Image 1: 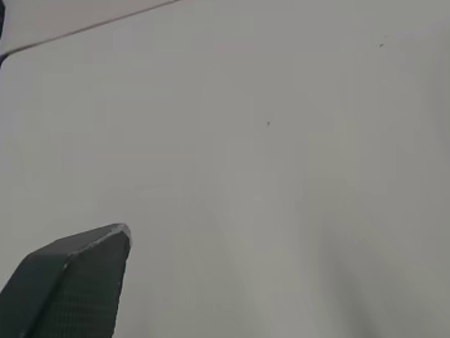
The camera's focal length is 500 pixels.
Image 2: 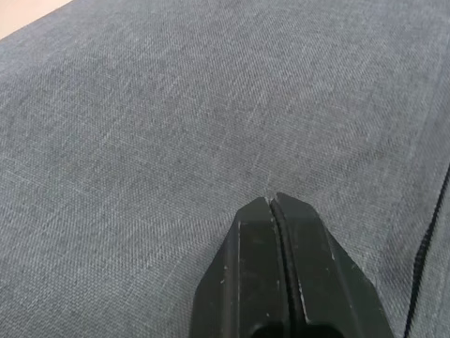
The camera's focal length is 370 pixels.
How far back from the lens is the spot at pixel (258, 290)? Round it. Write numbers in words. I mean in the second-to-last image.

nineteen centimetres

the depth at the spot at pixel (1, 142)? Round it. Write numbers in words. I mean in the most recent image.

twelve centimetres

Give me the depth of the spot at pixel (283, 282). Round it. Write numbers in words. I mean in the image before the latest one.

nineteen centimetres

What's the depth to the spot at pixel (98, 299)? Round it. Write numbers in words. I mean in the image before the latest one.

eight centimetres

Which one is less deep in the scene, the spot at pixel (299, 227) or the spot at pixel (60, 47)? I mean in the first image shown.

the spot at pixel (299, 227)

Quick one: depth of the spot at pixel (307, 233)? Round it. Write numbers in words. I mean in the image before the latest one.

twenty centimetres

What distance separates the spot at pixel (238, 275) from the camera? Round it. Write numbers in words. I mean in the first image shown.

nineteen centimetres

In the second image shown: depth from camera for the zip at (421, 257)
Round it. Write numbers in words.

nine centimetres

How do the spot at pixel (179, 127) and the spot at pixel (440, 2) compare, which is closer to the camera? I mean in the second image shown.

the spot at pixel (179, 127)

